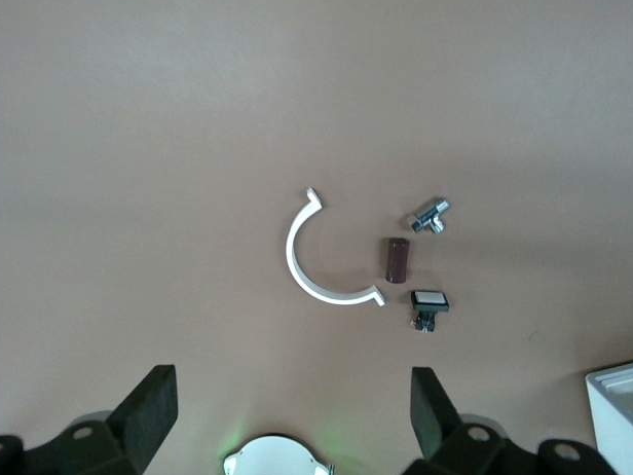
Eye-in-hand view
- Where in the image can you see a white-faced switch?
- (429, 304)
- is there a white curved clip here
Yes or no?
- Yes
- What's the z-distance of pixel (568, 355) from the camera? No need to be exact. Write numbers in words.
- Six hundred nineteen millimetres
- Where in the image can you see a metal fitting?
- (432, 216)
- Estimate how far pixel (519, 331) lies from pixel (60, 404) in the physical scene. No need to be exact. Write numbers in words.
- Seven hundred ninety millimetres
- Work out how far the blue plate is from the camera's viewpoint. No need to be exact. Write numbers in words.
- Blue plate not found
